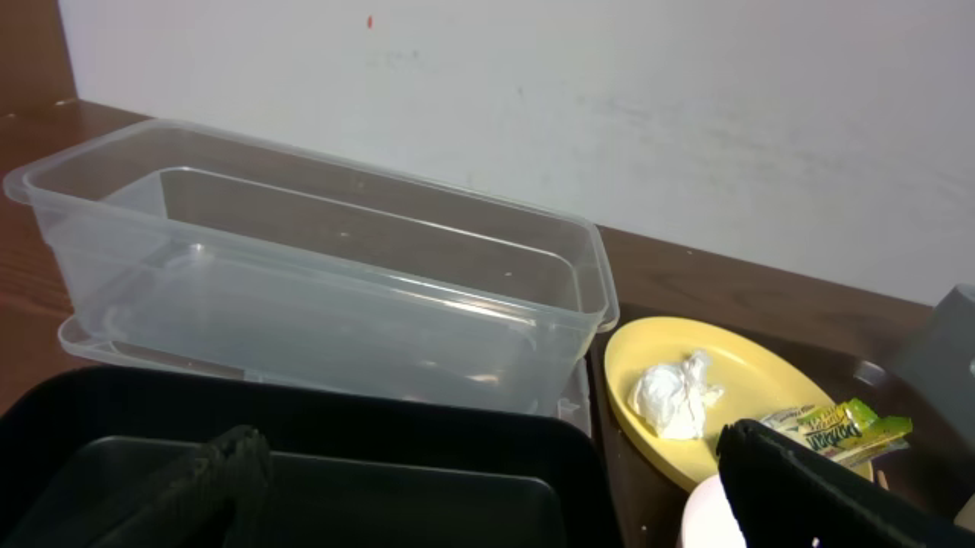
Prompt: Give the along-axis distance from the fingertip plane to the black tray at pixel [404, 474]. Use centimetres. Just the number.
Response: 11.9

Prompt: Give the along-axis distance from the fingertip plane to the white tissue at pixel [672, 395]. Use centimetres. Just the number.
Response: 18.7

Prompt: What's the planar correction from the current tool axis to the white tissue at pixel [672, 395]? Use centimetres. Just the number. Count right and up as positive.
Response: 11.9, -14.2

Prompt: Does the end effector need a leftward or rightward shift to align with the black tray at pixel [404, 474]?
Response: left

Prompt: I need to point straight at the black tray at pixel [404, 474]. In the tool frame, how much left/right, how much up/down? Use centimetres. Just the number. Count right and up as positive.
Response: -4.6, -14.0

